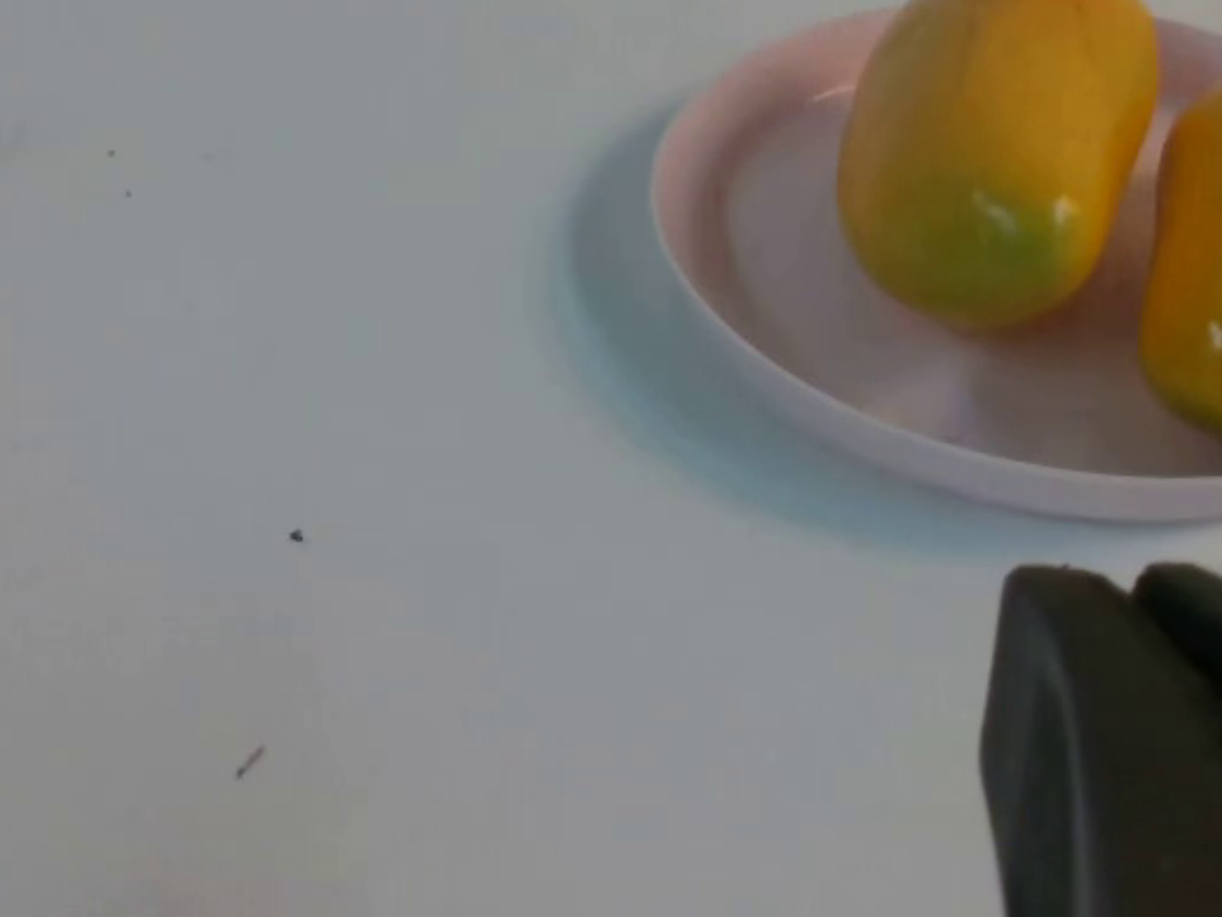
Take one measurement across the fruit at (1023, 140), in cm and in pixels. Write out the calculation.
True span ≈ 6.3 cm
Edges: (859, 80), (1128, 179)
Span in pixels = √((1128 - 859)² + (179 - 80)²) = 287 px
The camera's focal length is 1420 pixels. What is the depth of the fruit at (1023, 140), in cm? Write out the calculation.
Depth = focal length · true span / span in pixels = 1420 · 6.3 / 287 = 31.2 cm
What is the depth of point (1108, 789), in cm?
7.7
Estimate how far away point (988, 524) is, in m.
0.287
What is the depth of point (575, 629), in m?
0.268
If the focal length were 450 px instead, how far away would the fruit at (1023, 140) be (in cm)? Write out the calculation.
Depth = focal length · true span / span in pixels = 450 · 6.3 / 287 = 9.9 cm
